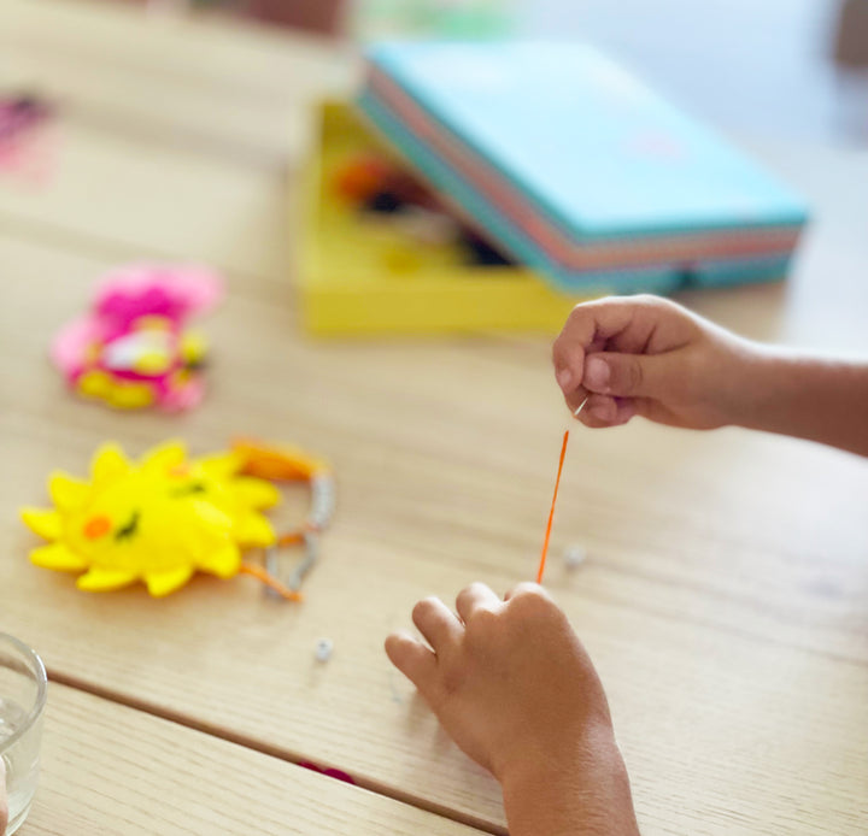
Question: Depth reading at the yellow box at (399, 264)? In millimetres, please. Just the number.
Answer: 866

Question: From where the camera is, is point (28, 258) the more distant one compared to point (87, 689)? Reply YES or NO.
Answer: YES

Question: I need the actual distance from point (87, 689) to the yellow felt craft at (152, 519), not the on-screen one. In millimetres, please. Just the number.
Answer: 76

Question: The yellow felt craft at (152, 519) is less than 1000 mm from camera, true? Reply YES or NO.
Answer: YES

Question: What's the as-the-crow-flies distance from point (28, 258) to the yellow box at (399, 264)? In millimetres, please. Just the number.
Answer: 189

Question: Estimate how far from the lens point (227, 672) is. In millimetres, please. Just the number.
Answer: 607

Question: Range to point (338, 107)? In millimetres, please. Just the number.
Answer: 977

